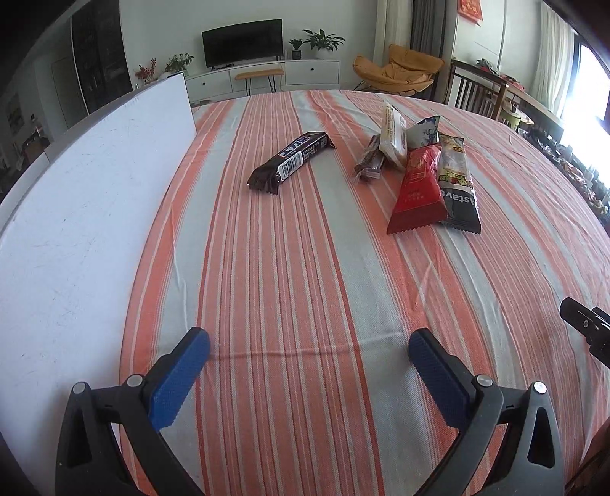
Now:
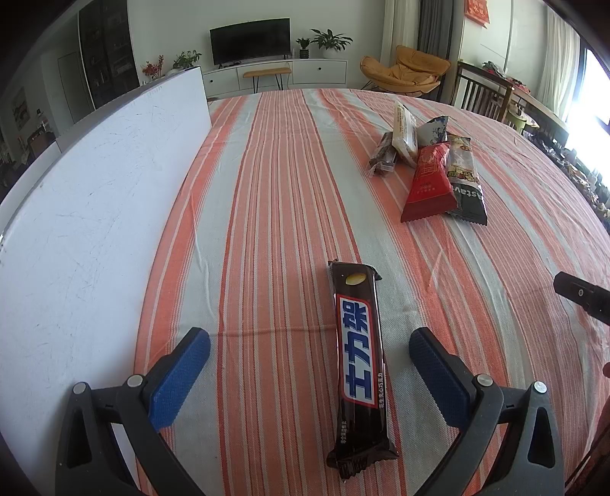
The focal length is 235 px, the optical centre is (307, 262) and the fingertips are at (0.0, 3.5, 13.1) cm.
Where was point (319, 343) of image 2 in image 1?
[295, 368]
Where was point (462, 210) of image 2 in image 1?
[454, 218]
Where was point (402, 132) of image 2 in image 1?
[389, 135]
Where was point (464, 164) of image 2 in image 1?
[457, 166]
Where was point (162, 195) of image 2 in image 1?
[140, 211]
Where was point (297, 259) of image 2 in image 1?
[275, 278]
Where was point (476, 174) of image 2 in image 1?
[469, 177]
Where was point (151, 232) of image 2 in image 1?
[131, 251]
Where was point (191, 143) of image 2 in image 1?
[173, 153]
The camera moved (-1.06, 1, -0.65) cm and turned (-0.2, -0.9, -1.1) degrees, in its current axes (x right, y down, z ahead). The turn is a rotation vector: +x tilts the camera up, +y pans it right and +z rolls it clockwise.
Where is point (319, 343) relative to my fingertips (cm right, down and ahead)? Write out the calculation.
Same point in image 1: (295, 368)
Lens distortion: too large to triangulate
Depth by eye ≈ 11.0 cm
Right of the camera ≈ 0.6 cm
Down from the camera ≈ 4.0 cm
From the fingertips = (right, down, depth) − fingertips = (0.6, 4.0, 11.0) − (0.0, 3.5, 13.1) = (0.6, 0.5, -2.1) cm
Between the fingers? yes
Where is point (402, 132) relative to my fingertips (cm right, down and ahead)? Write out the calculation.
Same point in image 1: (389, 135)
Lens distortion: too large to triangulate
Depth by eye ≈ 19.0 cm
Right of the camera ≈ 9.2 cm
Down from the camera ≈ -12.6 cm
From the fingertips = (right, down, depth) − fingertips = (9.2, -12.6, 19.0) − (0.0, 3.5, 13.1) = (9.2, -16.1, 5.9) cm
Between the fingers? no
